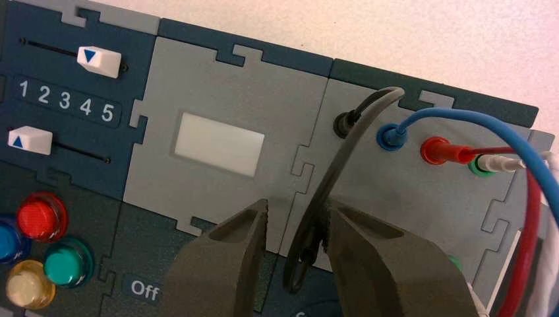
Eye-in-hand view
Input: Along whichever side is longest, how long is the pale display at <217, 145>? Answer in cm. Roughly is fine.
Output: 5 cm
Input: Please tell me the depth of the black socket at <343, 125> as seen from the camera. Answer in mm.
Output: 140 mm
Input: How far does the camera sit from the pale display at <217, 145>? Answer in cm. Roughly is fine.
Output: 15 cm
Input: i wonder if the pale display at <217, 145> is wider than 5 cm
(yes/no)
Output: no
